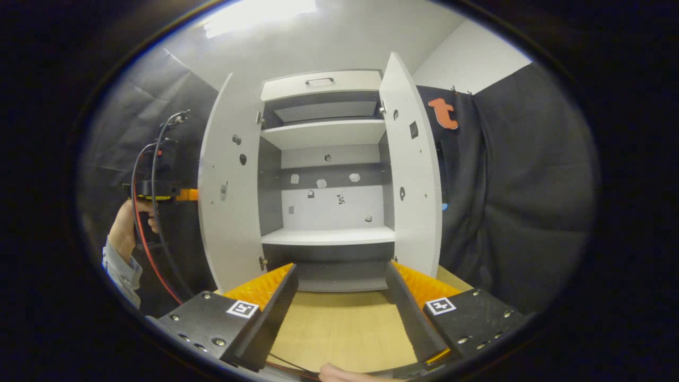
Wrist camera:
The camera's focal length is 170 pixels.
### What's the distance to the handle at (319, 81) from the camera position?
About 49.4 centimeters.

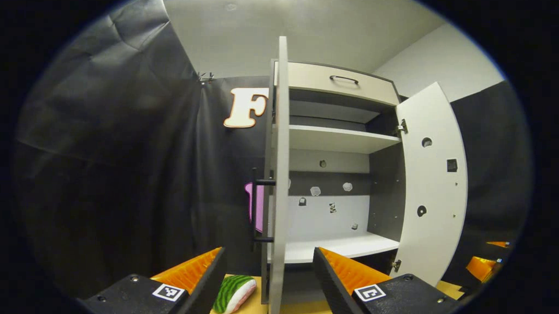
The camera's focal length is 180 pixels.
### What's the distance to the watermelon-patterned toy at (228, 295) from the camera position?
About 40.9 centimeters.

